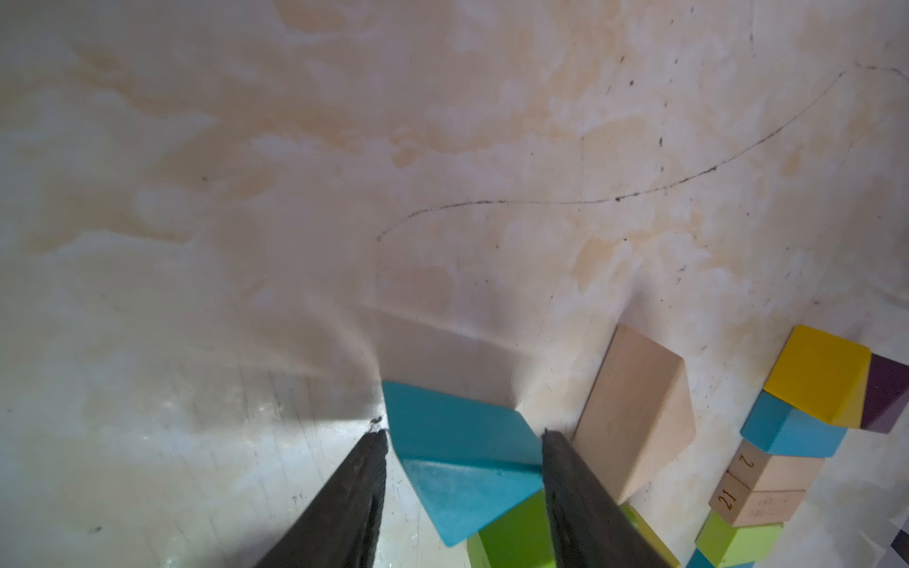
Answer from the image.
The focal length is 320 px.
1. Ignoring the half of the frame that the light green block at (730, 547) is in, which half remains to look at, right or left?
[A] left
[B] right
A
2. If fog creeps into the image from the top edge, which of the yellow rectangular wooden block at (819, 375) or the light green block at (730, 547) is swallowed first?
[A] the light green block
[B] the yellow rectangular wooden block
B
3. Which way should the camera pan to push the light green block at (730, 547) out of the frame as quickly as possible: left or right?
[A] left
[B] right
A
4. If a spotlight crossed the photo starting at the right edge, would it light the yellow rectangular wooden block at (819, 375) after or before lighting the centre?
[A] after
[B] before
B
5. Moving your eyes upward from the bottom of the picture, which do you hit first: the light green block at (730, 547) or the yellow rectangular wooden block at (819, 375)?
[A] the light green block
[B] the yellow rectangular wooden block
A
